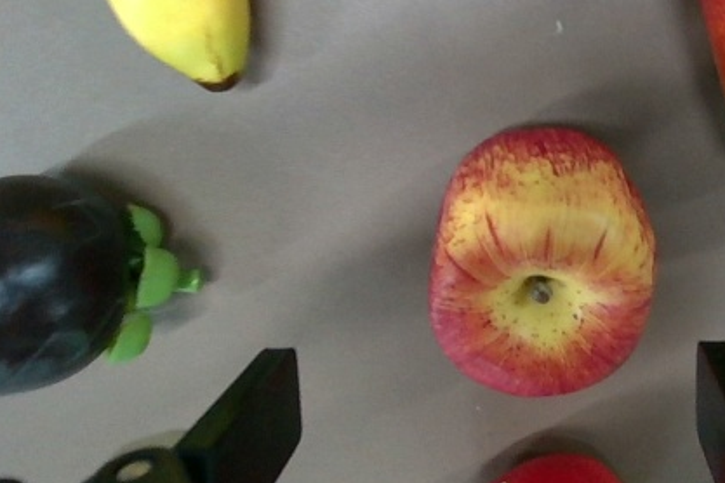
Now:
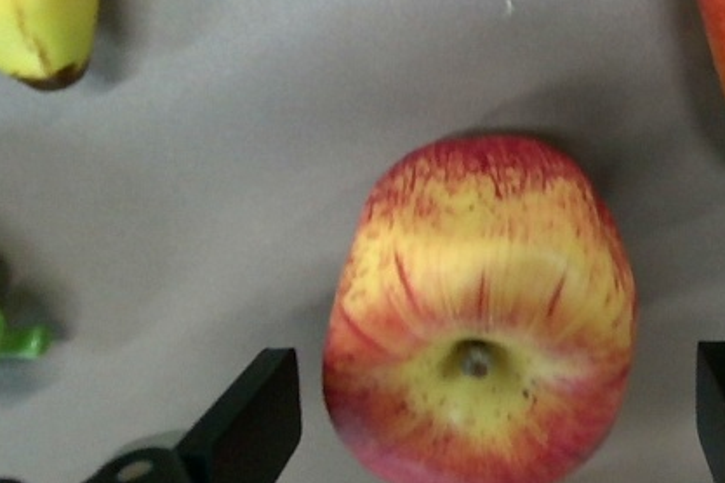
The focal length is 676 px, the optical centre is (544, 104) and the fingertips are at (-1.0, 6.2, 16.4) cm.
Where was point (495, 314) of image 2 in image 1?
[557, 257]
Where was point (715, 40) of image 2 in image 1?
[719, 60]
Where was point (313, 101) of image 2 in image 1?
[407, 99]
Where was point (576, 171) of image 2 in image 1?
[611, 156]
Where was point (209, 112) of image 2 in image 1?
[326, 106]
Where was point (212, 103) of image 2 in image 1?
[329, 99]
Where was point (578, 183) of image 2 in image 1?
[613, 165]
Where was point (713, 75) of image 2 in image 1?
[717, 84]
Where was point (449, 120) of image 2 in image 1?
[511, 114]
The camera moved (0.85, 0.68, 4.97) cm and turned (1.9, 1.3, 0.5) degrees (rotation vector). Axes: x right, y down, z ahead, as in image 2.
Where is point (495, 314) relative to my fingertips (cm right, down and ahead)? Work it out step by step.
Same point in image 1: (557, 257)
Lens distortion: small
Without the rotation = (557, 257) rotated by (-1.9, -1.3, -0.5) degrees = (543, 281)
Disparity in x = 543 - 495 = 48 px
Pixels from centre = 543 - 544 = -1 px
Depth = (focal length * move right - pixels from centre * move ahead) / disparity = (676 * 0.85 - (-1) * 4.97) / 48 = (574.6 - (-4.97)) / 48 = 579.57 / 48 = 12.1 cm
Right of the camera = (x - centre x) * depth / focal length = (495 - 544) * 12.1 / 676 = -0.9 cm
Down from the camera = (y - centre y) * depth / focal length = (314 - 104) * 12.1 / 676 = 3.8 cm
From the fingertips = (right, down, depth) - fingertips = (-0.9, 3.8, 12.1) - (-1.0, 6.2, 16.4) = (0.1, -2.4, -4.3) cm
Between the fingers? no
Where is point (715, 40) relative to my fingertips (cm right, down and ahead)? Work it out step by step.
Same point in image 1: (719, 60)
Lens distortion: small
Without the rotation = (719, 60) rotated by (-1.9, -1.3, -0.5) degrees = (702, 81)
Disparity in y = 81 - 40 = 41 px
Pixels from centre = 81 - 104 = -23 px
Depth = (focal length * move down - pixels from centre * move ahead) / disparity = (676 * 0.68 - (-23) * 4.97) / 41 = (459.68 - (-114.31)) / 41 = 573.99 / 41 = 14.0 cm
Right of the camera = (x - centre x) * depth / focal length = (715 - 544) * 14.0 / 676 = 3.5 cm
Down from the camera = (y - centre y) * depth / focal length = (40 - 104) * 14.0 / 676 = -1.3 cm
From the fingertips = (right, down, depth) - fingertips = (3.5, -1.3, 14.0) - (-1.0, 6.2, 16.4) = (4.5, -7.5, -2.4) cm
Between the fingers? no
